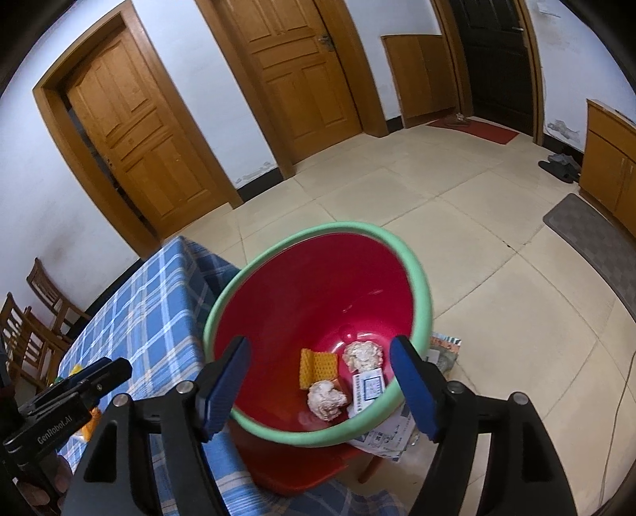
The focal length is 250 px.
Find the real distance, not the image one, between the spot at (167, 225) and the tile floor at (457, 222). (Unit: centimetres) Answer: 214.3
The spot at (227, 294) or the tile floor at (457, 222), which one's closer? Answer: spot at (227, 294)
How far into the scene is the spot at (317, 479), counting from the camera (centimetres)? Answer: 19.3
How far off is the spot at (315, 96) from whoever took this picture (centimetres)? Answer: 158.0
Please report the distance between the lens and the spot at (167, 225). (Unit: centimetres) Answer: 182.6
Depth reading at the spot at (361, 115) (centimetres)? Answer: 178.0
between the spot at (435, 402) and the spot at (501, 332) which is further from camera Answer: spot at (501, 332)
